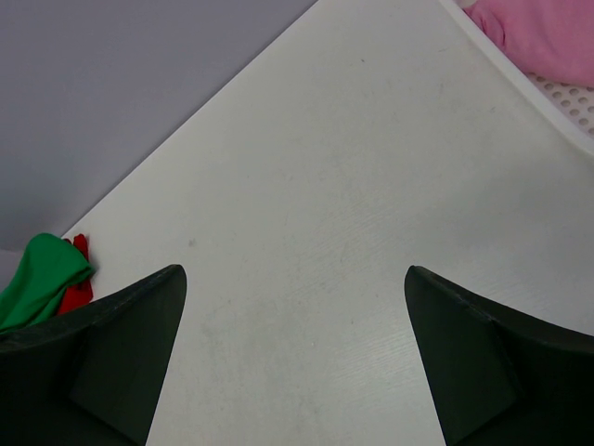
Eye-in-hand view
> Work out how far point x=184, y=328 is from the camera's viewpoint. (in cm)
Around 53.1 centimetres.
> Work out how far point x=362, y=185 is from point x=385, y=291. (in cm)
Around 12.5 centimetres.
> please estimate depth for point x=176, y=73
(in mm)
Around 620 millimetres.
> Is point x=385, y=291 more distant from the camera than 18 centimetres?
Yes.
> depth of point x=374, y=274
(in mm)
Around 385 millimetres.
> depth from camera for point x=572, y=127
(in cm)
Around 24.3 centimetres.
